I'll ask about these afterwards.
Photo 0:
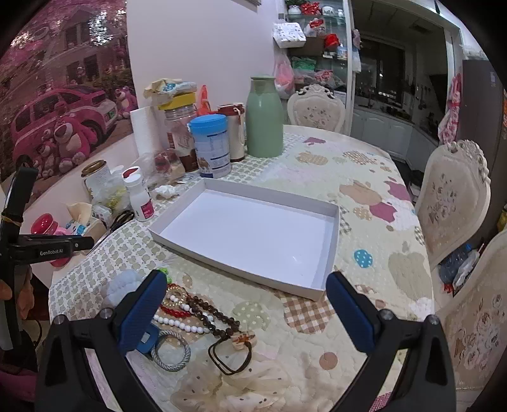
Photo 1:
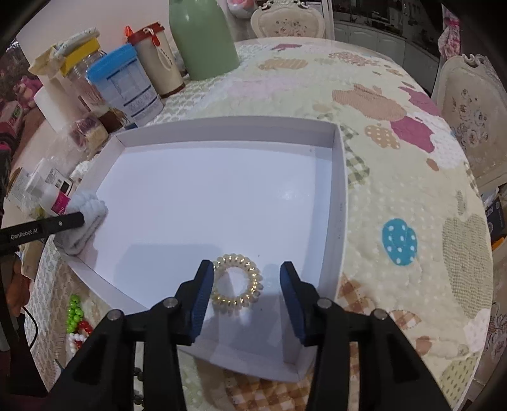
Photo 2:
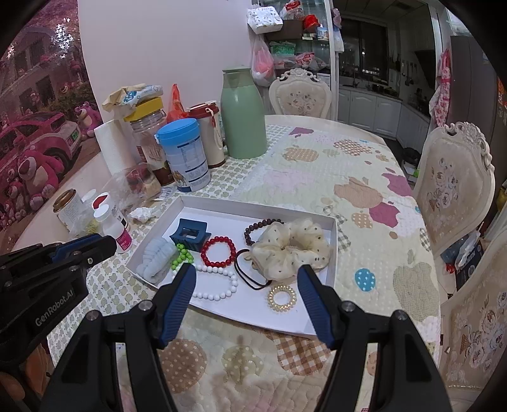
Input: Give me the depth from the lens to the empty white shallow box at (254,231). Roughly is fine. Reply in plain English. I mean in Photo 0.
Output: The empty white shallow box at (254,231) appears at a camera distance of 15 in.
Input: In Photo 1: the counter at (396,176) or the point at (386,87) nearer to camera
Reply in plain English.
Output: Of the counter at (396,176) and the point at (386,87), the camera is closer to the counter at (396,176).
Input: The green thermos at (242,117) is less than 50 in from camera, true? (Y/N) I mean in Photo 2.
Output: Y
